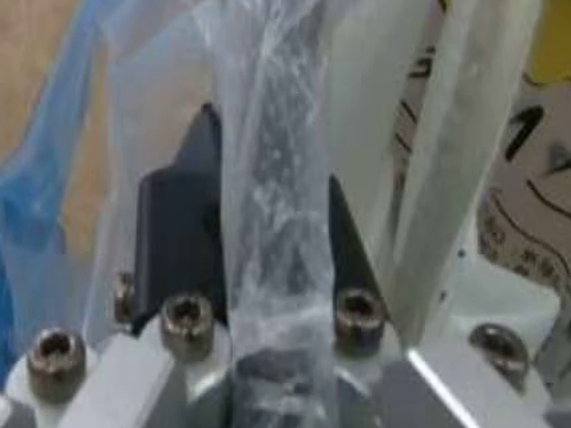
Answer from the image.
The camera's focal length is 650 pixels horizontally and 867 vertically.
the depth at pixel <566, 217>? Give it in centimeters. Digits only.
25.6
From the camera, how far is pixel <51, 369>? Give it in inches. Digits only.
3.6
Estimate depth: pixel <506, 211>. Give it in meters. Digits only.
0.271
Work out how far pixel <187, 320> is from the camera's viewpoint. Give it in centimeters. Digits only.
9.8
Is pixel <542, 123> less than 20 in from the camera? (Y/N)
Y
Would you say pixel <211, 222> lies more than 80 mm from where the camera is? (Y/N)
Y
